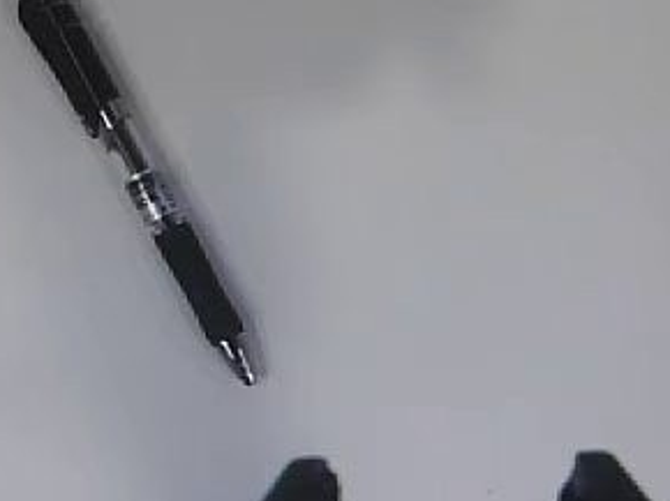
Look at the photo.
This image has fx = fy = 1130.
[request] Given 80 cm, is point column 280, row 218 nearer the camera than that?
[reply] yes
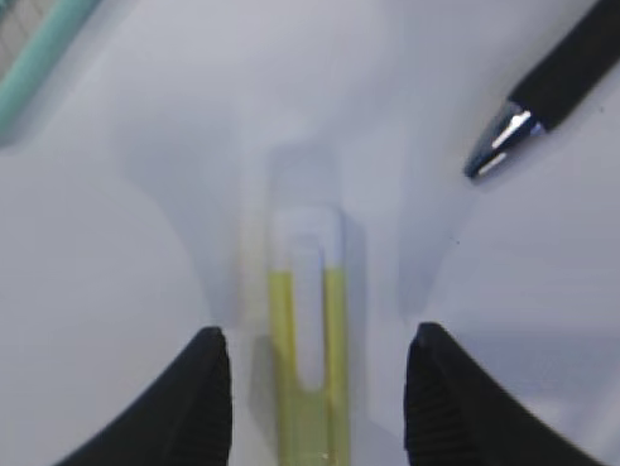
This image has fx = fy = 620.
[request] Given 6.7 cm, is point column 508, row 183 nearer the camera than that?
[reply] no
